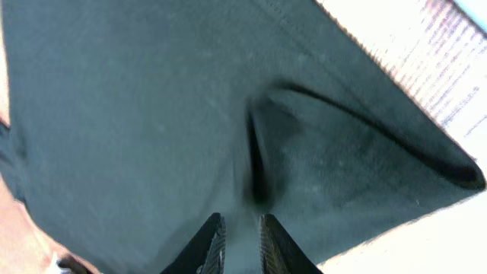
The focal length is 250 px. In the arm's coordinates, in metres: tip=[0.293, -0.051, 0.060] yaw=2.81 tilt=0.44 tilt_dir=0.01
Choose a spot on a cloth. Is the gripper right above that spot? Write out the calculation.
Cloth: pixel (153, 100)
Spot straight below the gripper: (288, 137)
Offset right in the image ≈ -0.104 m
Offset up in the image ≈ 0.004 m
Image right, in the arm's axes = (cos(yaw), sin(yaw)) = (cos(2.81), sin(2.81)) = (-0.946, 0.326)
Image up, in the arm's axes = (-sin(yaw), cos(yaw)) = (-0.326, -0.946)
Move = offset right × image right + offset up × image up = -0.104 × (-0.946, 0.326) + 0.004 × (-0.326, -0.946) = (0.097, -0.038) m
Target = tip + move = (0.293, -0.051) + (0.097, -0.038) = (0.390, -0.089) m
Distance to move = √(0.097² + (-0.038)²) = 0.104 m
Lined up (within 0.02 m)? 0.104 ≥ 0.02, so no
